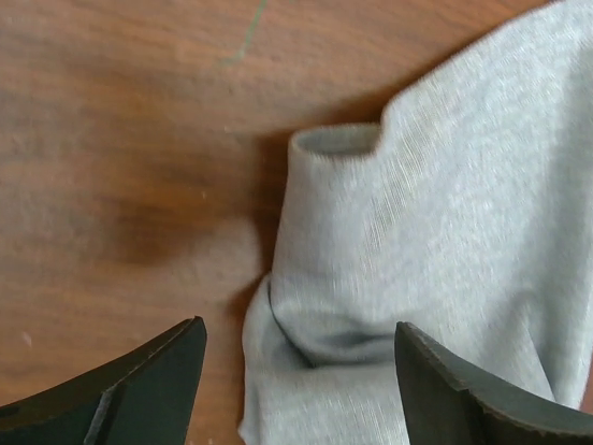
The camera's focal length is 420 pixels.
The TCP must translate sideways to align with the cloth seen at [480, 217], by 9.7 cm to the right.
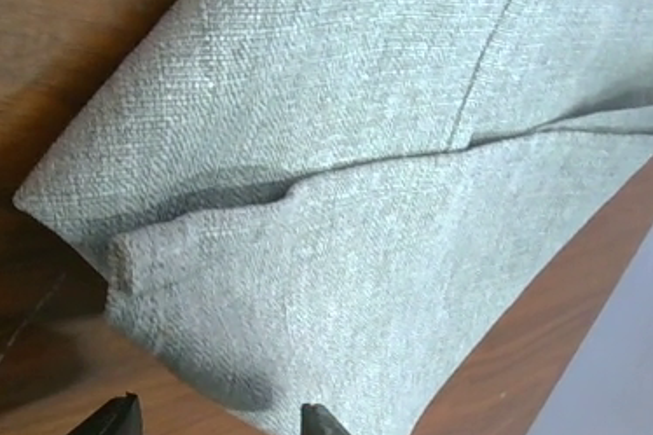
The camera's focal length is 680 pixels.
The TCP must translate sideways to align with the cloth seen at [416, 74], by 5.1 cm to the right.
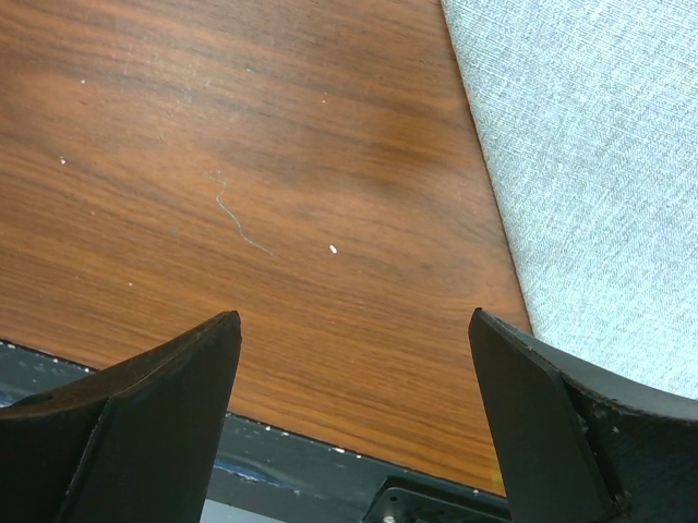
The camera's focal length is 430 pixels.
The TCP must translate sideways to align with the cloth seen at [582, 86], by 9.8 cm to the right.
